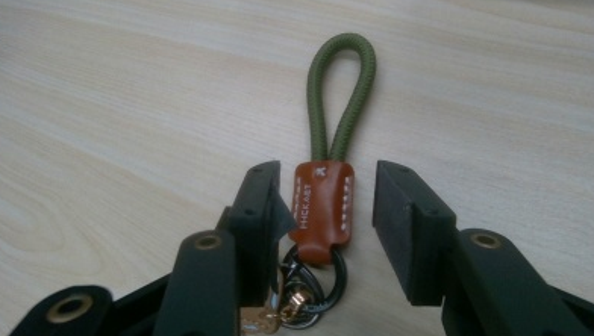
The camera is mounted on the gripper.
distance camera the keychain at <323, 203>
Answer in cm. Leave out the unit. 12.8
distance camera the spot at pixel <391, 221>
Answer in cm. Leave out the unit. 8.9
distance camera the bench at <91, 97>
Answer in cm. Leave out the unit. 19.8
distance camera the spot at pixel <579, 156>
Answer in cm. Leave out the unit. 12.1
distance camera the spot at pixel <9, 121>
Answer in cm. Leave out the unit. 21.1
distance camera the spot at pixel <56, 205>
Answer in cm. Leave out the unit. 18.1
